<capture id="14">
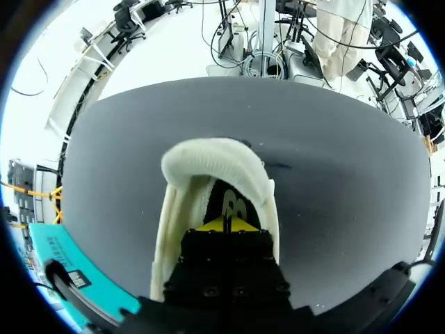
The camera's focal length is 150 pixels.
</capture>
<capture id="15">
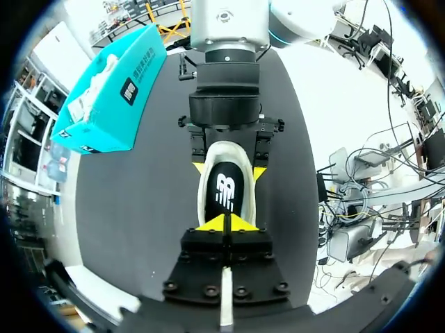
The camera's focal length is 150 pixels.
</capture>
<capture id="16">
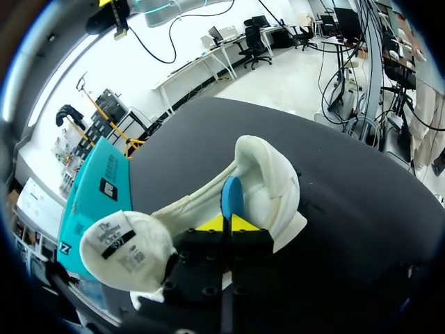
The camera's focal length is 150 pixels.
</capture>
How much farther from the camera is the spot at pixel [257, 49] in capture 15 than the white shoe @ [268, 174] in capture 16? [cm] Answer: 2.7 centimeters
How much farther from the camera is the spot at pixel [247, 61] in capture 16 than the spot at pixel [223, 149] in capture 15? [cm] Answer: 264.0 centimeters
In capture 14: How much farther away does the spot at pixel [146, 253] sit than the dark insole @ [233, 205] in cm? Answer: 4.0 centimeters
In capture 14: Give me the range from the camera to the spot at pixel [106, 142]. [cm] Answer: 21.0 centimeters
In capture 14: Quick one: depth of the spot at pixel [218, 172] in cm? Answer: 8.7 centimeters
